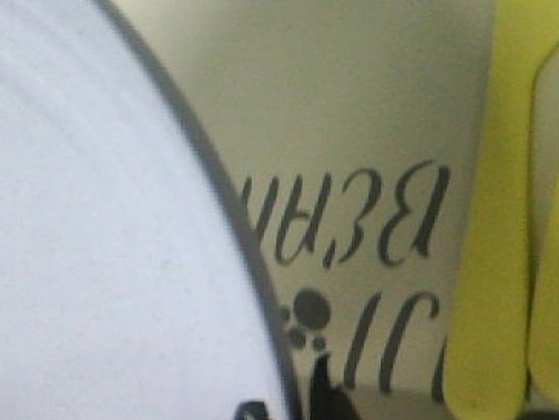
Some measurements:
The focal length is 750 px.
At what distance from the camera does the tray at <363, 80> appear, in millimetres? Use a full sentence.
The tray at <363, 80> appears at a camera distance of 246 millimetres.
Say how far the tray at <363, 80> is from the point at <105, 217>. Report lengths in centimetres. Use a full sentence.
A straight line from the tray at <363, 80> to the point at <105, 217> would be 13.4 centimetres long.
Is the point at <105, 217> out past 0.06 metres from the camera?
yes
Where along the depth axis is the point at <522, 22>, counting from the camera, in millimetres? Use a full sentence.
From the lens, the point at <522, 22> is about 213 millimetres away.
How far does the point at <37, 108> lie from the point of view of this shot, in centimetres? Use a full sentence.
Along the camera's viewing axis, the point at <37, 108> is 13.6 centimetres out.
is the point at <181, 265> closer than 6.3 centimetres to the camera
no
